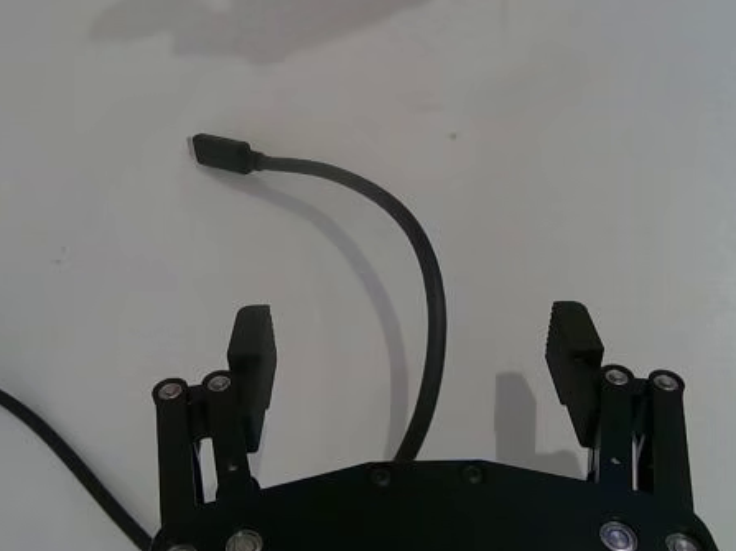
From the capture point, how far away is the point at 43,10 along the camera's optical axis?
0.975 ft

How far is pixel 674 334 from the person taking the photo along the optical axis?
19.4 centimetres

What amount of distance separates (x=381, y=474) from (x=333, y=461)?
3.16 inches

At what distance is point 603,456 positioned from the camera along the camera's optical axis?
0.433 ft

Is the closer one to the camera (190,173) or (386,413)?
(386,413)

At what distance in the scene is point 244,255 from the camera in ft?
0.745

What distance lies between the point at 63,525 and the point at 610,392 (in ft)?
0.537

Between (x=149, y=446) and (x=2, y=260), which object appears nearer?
(x=149, y=446)

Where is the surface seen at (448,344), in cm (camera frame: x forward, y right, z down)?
(20.4, 2.5, 2.2)

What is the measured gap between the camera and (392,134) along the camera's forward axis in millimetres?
242

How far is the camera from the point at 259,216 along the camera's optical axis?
0.764 feet

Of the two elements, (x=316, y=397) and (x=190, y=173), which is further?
(x=190, y=173)

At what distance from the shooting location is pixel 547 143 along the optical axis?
230 mm

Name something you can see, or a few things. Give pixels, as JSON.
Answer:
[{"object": "cable", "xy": [435, 283]}]

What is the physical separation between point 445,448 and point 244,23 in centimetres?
19.6

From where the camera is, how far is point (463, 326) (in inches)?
8.10

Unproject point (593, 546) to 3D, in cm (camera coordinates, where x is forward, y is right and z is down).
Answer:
(10.4, 3.6, 4.3)
